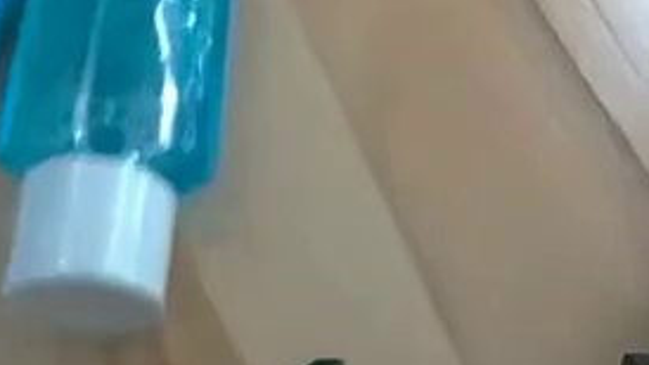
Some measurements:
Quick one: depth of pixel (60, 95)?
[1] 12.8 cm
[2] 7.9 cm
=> 1
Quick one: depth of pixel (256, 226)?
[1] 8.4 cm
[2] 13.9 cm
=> 2
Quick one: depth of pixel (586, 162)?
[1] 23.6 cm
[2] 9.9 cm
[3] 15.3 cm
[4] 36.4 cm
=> 3
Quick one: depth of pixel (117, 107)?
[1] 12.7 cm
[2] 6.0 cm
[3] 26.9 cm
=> 1
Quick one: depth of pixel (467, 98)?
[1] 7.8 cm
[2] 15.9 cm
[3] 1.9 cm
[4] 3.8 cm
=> 2
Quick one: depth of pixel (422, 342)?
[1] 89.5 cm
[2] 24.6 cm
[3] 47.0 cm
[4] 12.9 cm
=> 4
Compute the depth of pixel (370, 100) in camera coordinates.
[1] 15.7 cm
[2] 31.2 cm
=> 1
